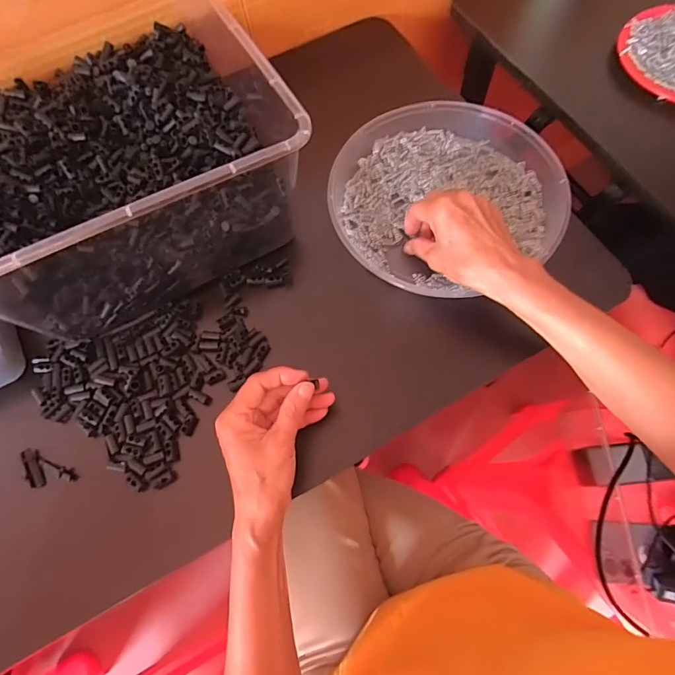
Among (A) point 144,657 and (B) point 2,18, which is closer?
(B) point 2,18

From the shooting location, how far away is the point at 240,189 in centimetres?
39.0

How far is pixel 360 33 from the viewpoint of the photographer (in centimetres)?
60.0

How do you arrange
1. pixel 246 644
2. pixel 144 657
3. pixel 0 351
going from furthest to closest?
pixel 144 657 > pixel 0 351 > pixel 246 644

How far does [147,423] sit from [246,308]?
5.52 inches

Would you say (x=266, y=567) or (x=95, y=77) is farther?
(x=95, y=77)

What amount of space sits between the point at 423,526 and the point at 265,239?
377 millimetres

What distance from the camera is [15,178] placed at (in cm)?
40.0

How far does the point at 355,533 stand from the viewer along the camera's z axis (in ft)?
1.549

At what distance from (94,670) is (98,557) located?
2.973 ft

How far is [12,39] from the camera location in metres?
0.409

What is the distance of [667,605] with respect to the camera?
1.702 ft

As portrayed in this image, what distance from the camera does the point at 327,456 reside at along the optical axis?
38.3 centimetres

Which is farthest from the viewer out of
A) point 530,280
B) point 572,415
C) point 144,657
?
point 144,657

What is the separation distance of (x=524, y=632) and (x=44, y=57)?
2.238ft

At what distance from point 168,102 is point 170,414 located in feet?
0.979

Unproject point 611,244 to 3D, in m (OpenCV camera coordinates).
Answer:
(0.401, -0.137, 0.611)

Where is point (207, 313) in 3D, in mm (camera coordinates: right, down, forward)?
(-132, -24, 422)

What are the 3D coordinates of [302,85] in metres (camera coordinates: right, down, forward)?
(-0.055, -0.394, 0.652)

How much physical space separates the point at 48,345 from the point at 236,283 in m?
0.190

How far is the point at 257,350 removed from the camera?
39.5 cm

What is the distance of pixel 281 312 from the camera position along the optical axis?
1.434ft

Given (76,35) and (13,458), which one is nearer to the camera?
(13,458)
